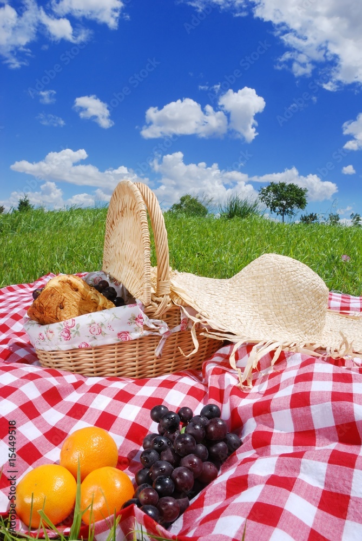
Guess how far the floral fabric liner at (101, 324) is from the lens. Around 107.1 centimeters.
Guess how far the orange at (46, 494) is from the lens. Around 79.1 centimeters.
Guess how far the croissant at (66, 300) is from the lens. Around 111.7 centimeters.
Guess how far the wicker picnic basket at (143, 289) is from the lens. Around 107.0 centimeters.
